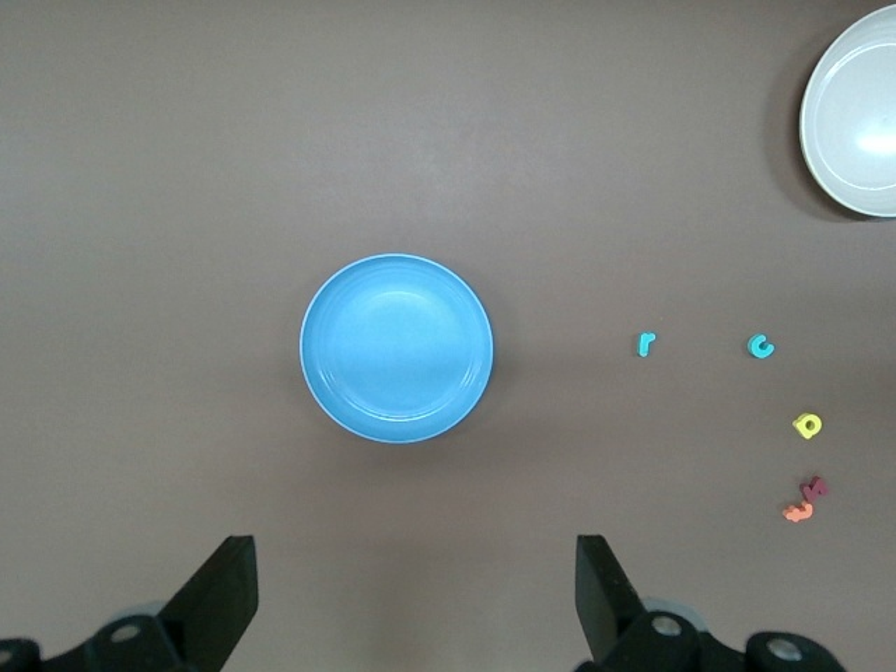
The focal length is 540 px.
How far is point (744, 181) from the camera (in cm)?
55.6
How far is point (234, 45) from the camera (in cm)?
52.7
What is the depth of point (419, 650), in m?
0.640
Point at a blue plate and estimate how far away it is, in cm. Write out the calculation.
Location: (396, 332)
Edges: (300, 347), (492, 347)
Size in the image = 492 - 300 = 192 px
True size ≈ 19.6 cm
Depth = focal length · true size / size in the image = 540 · 19.6 / 192 = 55.1 cm
